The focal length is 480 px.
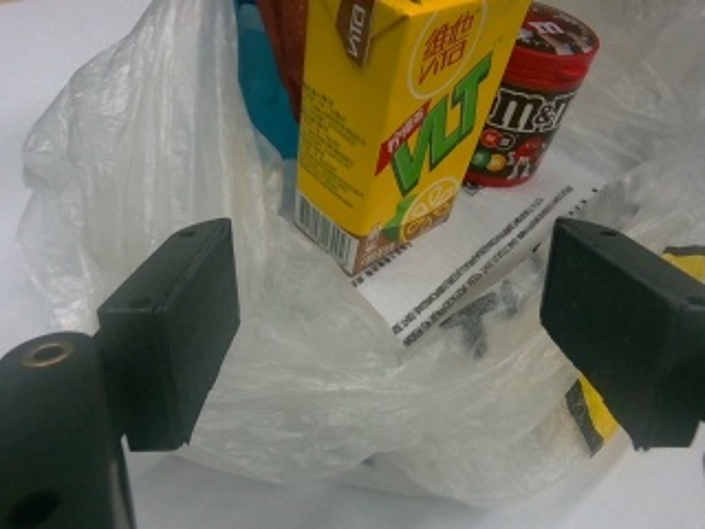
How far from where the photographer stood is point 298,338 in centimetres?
14.6

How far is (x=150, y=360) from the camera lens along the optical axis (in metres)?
0.07

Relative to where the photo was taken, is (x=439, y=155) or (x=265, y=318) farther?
(x=439, y=155)

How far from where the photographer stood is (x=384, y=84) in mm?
140

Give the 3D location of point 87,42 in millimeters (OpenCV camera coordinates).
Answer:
(-170, -142, 304)

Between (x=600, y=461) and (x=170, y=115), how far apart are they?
0.589 feet

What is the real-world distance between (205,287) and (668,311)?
0.245 ft

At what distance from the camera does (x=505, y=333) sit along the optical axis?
0.442ft

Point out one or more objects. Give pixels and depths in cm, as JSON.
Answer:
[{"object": "juice box", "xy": [388, 122], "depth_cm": 15.0}, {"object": "plastic bag", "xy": [192, 162], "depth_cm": 14.6}, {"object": "tub", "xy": [525, 93], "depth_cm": 21.1}]

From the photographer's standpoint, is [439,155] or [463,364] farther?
[439,155]

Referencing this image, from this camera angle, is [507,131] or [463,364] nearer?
[463,364]

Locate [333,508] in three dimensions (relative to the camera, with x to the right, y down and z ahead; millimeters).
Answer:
(-6, 73, 142)

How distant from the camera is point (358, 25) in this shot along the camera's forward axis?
13.5 centimetres

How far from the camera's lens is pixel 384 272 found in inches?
8.03

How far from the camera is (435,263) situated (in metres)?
0.21

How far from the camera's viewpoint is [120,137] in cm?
13.3

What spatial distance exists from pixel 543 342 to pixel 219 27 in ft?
0.46

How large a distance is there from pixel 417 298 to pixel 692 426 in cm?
12.6
